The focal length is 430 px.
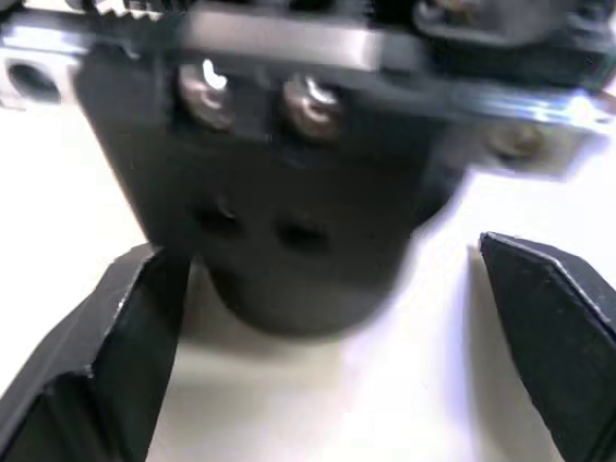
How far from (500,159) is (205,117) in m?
0.040

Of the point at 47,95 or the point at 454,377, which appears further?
the point at 454,377

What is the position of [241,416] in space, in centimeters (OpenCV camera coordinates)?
(-1.3, 3.6, 8.4)

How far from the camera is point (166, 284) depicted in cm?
8.2

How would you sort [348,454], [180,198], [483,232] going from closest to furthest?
[180,198] < [348,454] < [483,232]

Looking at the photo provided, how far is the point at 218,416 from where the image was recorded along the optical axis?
0.083 metres

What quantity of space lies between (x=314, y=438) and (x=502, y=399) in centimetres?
3.8

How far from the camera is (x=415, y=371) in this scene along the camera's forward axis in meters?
0.090

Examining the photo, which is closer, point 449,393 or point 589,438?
point 589,438

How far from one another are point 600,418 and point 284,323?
0.055 meters

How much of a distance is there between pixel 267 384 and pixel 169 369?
2.0 centimetres

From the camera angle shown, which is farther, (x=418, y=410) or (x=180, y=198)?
(x=418, y=410)

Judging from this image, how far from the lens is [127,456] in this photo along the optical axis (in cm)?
6.6

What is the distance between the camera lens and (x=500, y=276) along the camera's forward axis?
90 millimetres

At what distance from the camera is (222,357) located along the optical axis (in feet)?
0.294

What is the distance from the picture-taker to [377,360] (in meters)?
0.091

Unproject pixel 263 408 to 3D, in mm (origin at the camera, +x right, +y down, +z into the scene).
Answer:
(-9, 35, 85)

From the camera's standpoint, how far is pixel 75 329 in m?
0.062

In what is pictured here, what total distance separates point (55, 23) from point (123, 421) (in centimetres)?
5.8

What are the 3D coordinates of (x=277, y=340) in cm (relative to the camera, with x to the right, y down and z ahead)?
(-0.7, 2.3, 9.3)

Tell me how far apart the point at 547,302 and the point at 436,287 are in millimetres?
29

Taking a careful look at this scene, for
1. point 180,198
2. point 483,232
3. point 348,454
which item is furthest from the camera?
point 483,232

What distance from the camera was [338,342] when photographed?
3.67 inches
